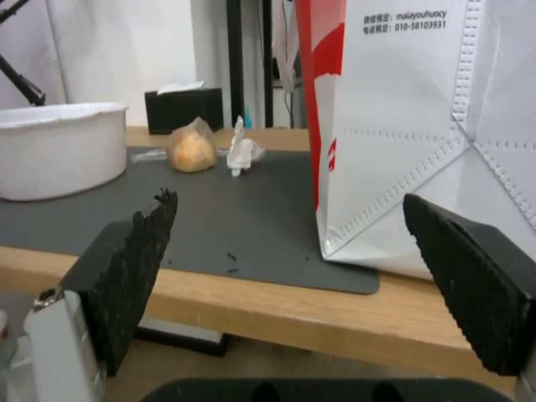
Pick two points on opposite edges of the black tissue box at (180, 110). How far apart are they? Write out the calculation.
Real size ≈ 23.4 cm
Endpoints: (146, 113), (222, 108)
Size in the image = √((222 − 146)² + (113 − 108)²) = 76 px
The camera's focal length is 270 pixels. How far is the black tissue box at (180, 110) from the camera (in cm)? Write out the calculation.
Depth = focal length × real size / size in the image = 270 × 23.4 / 76 = 83.1 cm
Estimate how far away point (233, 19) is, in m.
0.973
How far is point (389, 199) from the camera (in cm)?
22.5
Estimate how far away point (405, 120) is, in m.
0.212
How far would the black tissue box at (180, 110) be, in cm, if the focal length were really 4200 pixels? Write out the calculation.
Depth = focal length × real size / size in the image = 4200 × 23.4 / 76 = 1293.2 cm
